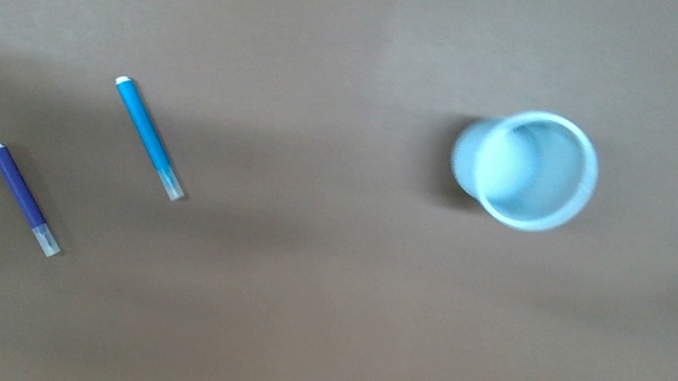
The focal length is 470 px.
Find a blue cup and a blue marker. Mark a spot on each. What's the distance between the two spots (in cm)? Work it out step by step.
Blue cup: pixel (528, 164), depth ≈ 43.2 cm
Blue marker: pixel (126, 87), depth ≈ 45.3 cm
Difference across the image ≈ 38.7 cm
Depth difference = 45.3 - 43.2 = 2.1 cm
Distance = sqrt(difference across the image^2 + depth difference^2) = sqrt(38.7^2 + 2.1^2) = 38.8 cm
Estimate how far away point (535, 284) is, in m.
0.472
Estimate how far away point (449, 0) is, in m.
0.415
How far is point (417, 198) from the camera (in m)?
0.463
